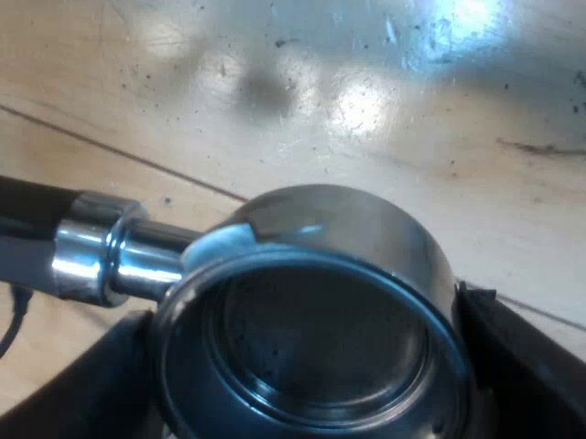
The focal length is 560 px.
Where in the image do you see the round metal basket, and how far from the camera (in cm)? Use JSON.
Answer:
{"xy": [348, 229], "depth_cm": 9.7}

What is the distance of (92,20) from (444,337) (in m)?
0.258

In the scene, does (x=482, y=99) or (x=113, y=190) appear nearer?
(x=482, y=99)

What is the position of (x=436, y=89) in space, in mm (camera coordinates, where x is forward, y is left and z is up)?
(233, -56, 58)

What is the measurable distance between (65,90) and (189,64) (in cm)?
8.2

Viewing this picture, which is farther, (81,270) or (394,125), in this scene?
(394,125)

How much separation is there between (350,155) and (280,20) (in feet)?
0.219

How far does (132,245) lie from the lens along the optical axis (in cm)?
12.5

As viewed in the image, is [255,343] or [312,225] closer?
[312,225]

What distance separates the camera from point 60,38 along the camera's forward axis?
11.59 inches

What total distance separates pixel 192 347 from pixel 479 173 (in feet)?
0.548

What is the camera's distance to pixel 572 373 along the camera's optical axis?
3.00 inches

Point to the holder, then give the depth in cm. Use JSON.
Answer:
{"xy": [146, 251], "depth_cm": 12.4}

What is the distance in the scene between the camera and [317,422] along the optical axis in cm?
12.2

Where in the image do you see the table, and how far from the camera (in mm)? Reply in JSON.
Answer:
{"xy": [366, 91], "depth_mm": 244}

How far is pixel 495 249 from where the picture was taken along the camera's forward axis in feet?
0.816

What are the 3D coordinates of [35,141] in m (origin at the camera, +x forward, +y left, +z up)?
(0.328, 0.155, 0.051)

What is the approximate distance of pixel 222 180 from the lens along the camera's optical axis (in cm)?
29.0

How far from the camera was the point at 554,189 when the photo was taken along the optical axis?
230mm

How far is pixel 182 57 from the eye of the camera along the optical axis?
27.1 cm
